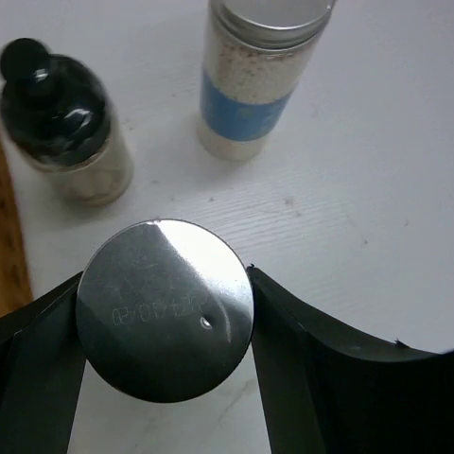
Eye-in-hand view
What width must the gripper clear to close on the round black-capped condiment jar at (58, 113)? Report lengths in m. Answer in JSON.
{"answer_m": 0.053}
